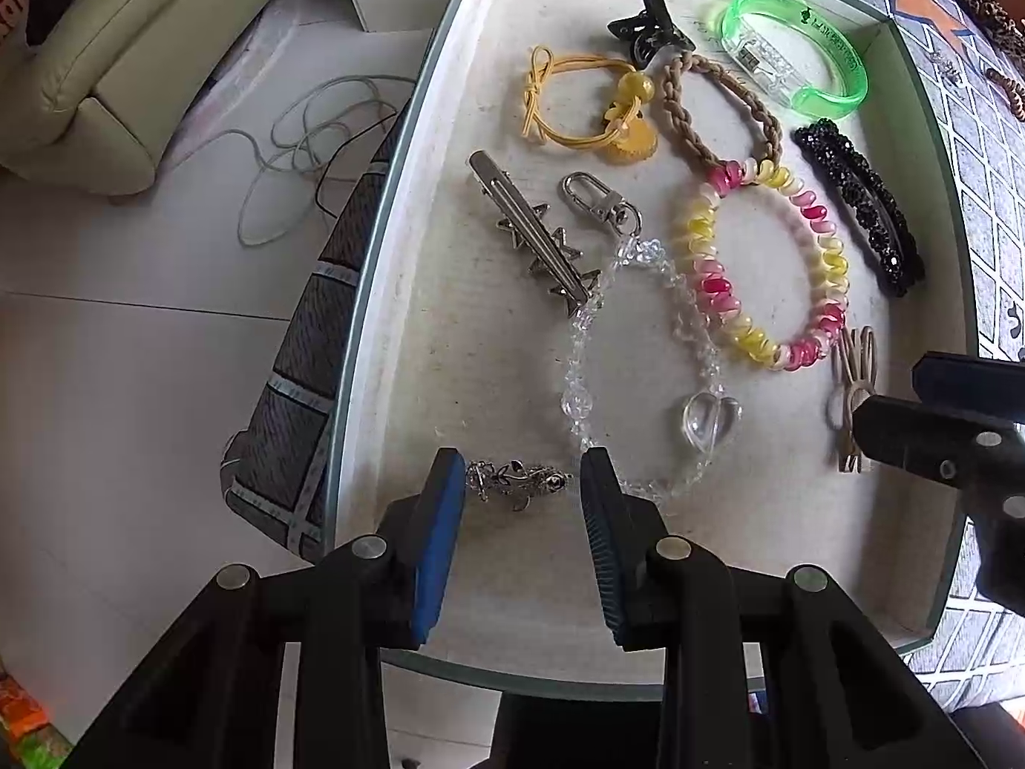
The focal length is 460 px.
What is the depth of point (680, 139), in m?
0.154
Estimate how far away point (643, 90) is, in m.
0.149
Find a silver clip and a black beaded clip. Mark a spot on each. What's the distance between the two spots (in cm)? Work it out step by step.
Silver clip: at (606, 206), depth ≈ 15.0 cm
Black beaded clip: at (652, 29), depth ≈ 14.4 cm
Offset across the image ≈ 8.0 cm
Depth offset = 15.0 - 14.4 = 0.6 cm
Total distance = √(offset across the image² + depth offset²) = √(8.0² + 0.6²) = 8.0 cm
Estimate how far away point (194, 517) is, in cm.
68.7
